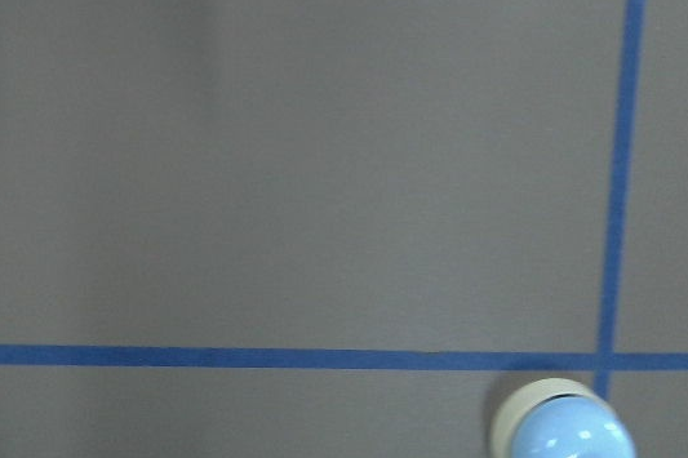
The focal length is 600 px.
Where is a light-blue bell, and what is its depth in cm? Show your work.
Pixel: (551, 421)
Opposite edges: (495, 419), (618, 419)
Apparent span = 618 - 495 = 123 px
True span ≈ 5.9 cm
Depth = focal length · true span / apparent span = 600 · 5.9 / 123 = 28.8 cm
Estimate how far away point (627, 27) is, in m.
0.293
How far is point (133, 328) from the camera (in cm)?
29.1
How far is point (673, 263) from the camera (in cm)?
31.0
